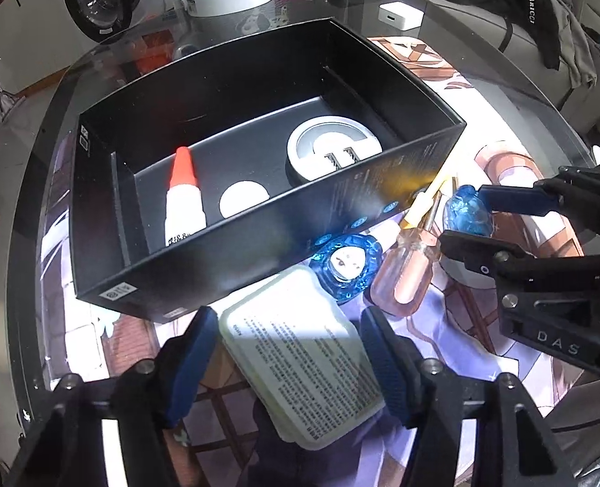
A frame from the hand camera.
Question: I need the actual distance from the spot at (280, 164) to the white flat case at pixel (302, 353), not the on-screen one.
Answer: around 11.9 cm

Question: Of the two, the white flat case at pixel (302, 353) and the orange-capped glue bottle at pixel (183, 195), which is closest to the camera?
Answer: the white flat case

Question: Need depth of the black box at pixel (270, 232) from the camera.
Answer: around 10.5 cm

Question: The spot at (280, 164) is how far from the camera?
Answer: around 17.8 cm

